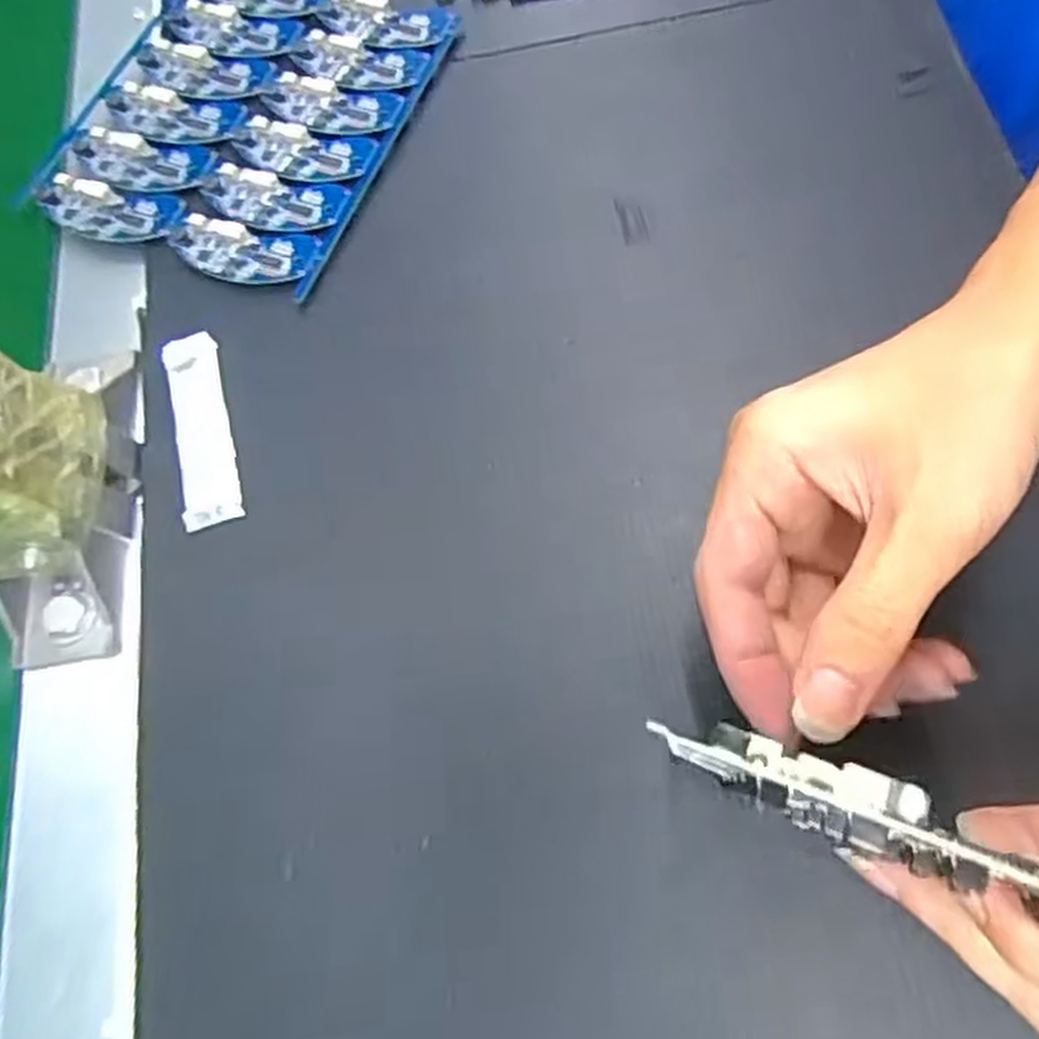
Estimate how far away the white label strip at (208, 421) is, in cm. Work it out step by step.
Endpoints: (187, 336), (216, 527)
True size: about 7.2 cm
Apparent size = sqrt((216 - 187)^2 + (527 - 336)^2) = 193 px
Focal length: about 870 px
Depth = focal length * true size / apparent size = 870 * 7.2 / 193 = 32.5 cm
